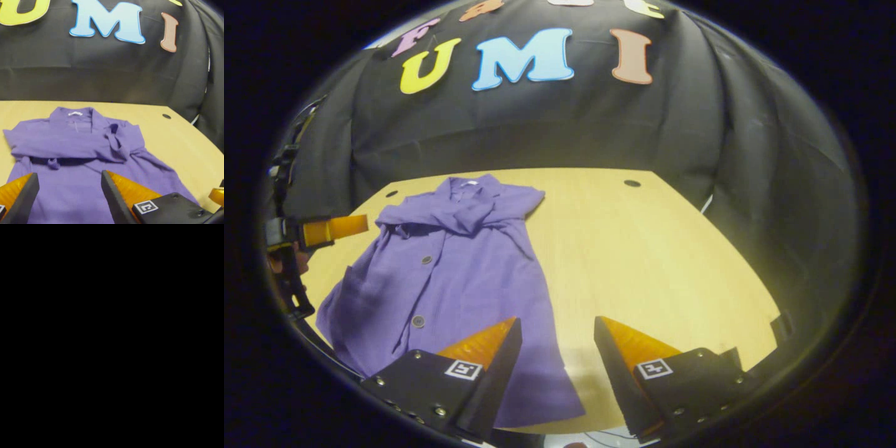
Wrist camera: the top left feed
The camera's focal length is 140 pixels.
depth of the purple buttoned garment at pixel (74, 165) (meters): 0.288
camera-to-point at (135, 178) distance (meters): 0.291
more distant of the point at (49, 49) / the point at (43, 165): point at (49, 49)
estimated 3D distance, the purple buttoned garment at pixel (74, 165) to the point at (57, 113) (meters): 0.289
